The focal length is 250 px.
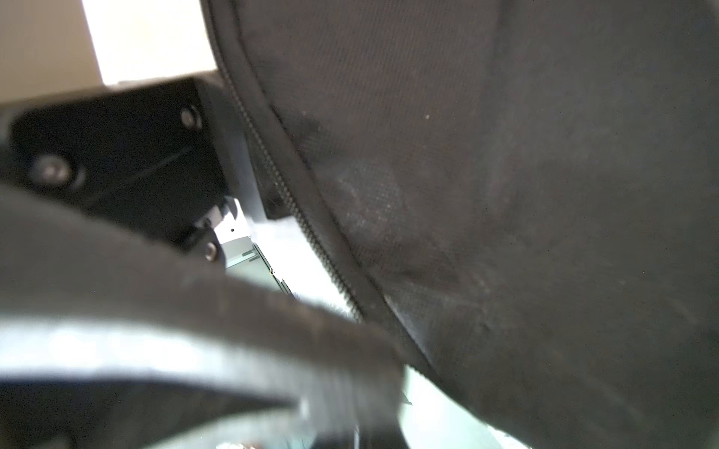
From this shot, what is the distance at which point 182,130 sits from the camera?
0.090 m

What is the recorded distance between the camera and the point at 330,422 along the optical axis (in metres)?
0.052

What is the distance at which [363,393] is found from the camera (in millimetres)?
49

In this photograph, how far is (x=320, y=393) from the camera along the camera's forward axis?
0.048m

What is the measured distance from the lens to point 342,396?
0.160 ft

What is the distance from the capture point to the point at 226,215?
0.112 m

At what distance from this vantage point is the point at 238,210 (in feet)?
0.391

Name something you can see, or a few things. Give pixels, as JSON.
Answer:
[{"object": "zipper track", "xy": [287, 195]}]
